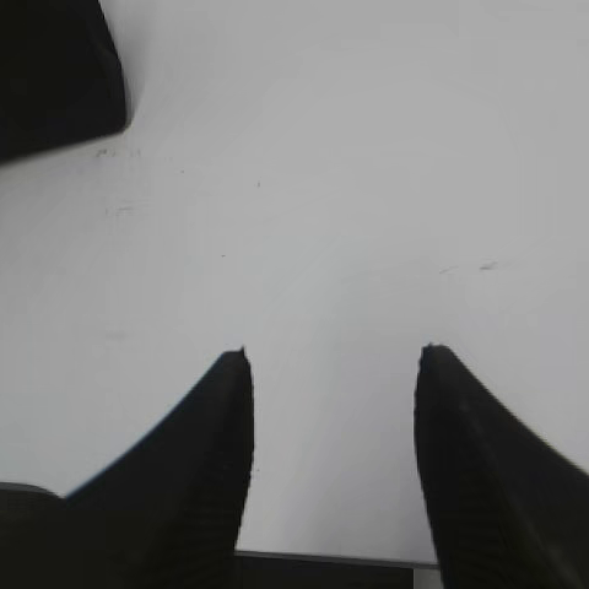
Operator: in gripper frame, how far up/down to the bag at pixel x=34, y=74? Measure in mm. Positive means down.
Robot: -28
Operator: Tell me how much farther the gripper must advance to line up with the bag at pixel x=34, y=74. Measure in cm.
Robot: 31.3
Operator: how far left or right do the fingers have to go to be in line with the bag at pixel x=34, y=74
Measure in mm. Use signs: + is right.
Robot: -188
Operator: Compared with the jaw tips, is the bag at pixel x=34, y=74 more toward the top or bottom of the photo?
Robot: top
